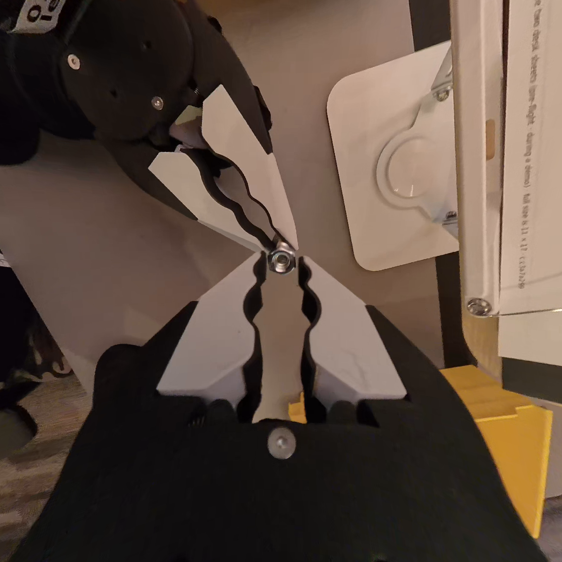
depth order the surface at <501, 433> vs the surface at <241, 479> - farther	the surface at <501, 433>
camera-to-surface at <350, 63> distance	0.260 meters
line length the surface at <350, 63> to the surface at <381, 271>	0.244 meters
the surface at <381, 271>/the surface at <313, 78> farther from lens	the surface at <381, 271>
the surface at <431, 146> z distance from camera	0.271 meters
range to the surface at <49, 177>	0.301 meters
